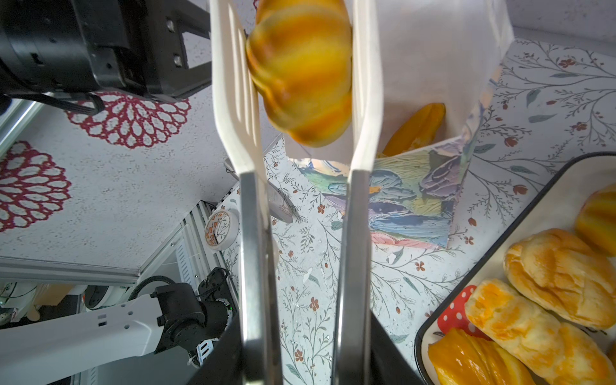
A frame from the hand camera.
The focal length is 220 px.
What advance is still needed to bring the fingertips level with the tray at 550,202?
a) 2 cm
b) 9 cm
c) 5 cm
d) 17 cm
d
The golden roll at 508,321: left or right of the hand?
a) left
b) right
b
The tray at 550,202: left or right of the hand?
a) left
b) right
b
Camera distance of the golden roll at 508,321?
a) 98 cm
b) 47 cm
c) 23 cm
d) 11 cm
c
